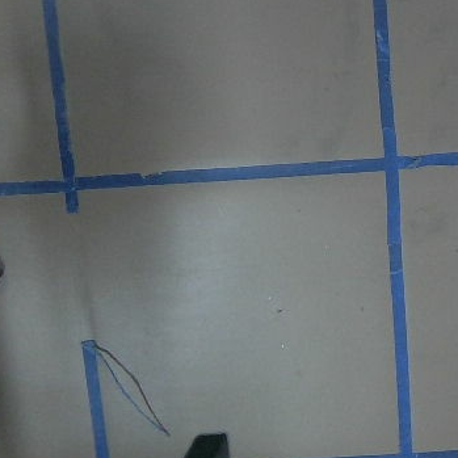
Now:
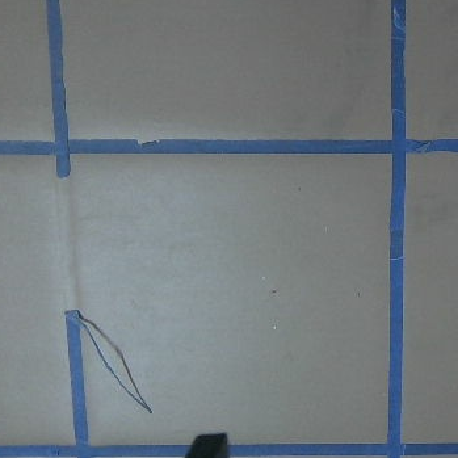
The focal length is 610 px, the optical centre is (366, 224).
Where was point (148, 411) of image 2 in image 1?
[166, 434]
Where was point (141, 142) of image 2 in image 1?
[144, 175]
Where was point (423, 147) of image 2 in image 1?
[414, 163]
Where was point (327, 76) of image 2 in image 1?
[318, 101]
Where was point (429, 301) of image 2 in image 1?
[431, 311]
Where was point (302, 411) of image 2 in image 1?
[314, 426]
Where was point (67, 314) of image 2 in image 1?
[83, 344]
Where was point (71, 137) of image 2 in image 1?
[78, 175]
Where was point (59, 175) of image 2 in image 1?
[69, 211]
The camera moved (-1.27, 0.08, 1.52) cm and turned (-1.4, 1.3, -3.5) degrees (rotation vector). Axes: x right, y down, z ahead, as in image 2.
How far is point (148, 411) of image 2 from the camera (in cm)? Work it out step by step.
Same point in image 1: (166, 434)
Lens distortion: small
Without the rotation = (166, 434) rotated by (1.4, -1.3, 3.5) degrees = (140, 406)
Shift in x = 140 - 148 = -8 px, too small to triangulate
Depth by eye: about 47.9 cm
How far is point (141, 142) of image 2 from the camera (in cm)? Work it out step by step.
Same point in image 1: (144, 175)
Lens distortion: small
Without the rotation = (144, 175) rotated by (1.4, -1.3, 3.5) degrees = (132, 145)
Shift in x = 132 - 141 = -9 px, too small to triangulate
Depth by eye: about 44.6 cm
